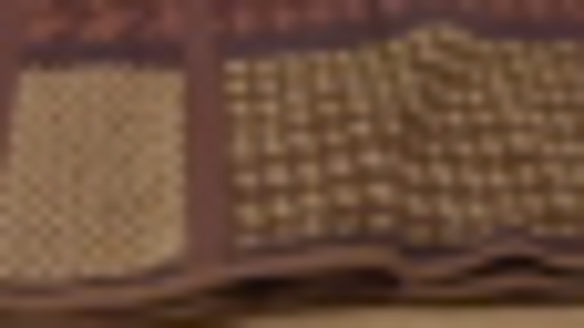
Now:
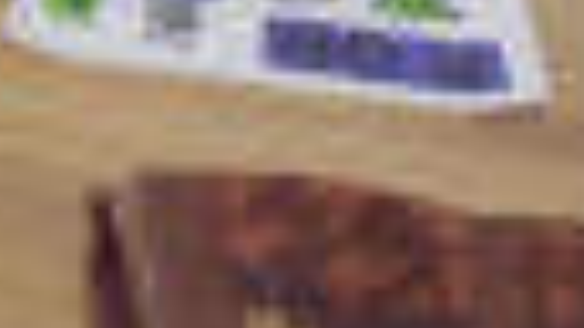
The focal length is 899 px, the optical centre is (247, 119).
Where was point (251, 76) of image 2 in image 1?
out of view
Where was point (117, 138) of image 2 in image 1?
out of view
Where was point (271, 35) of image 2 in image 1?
out of view
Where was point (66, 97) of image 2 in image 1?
out of view
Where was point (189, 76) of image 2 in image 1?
out of view
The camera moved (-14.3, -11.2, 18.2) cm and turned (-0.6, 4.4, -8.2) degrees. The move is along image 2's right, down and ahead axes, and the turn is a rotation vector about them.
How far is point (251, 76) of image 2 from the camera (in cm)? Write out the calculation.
In image 1: out of view, so can't triangulate
Estimated depth ≈ 30.9 cm
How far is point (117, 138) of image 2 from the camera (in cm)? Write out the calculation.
In image 1: out of view, so can't triangulate
Estimated depth ≈ 28.1 cm
